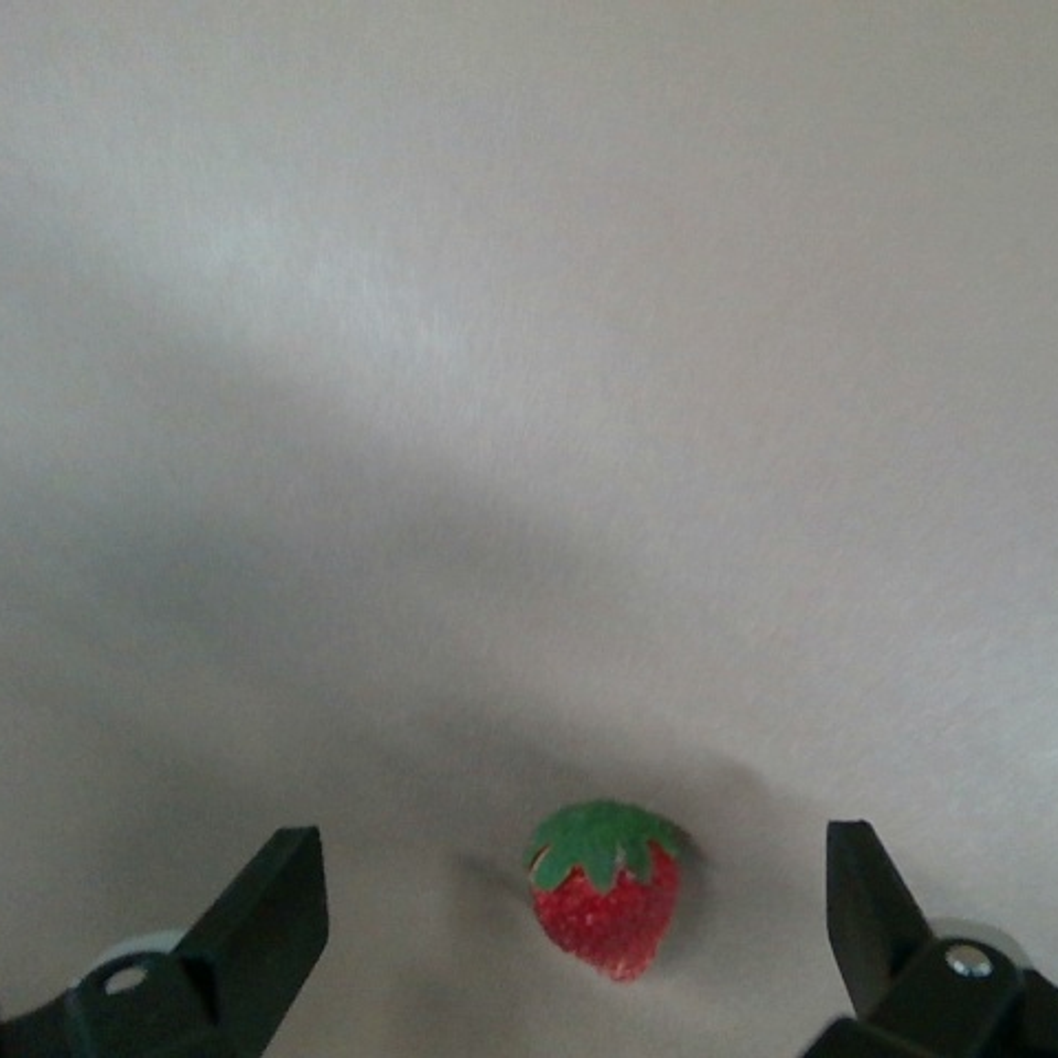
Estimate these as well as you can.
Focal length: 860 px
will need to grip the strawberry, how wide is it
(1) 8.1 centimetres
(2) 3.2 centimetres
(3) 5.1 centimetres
(2) 3.2 centimetres
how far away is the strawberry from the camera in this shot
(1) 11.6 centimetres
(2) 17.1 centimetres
(2) 17.1 centimetres
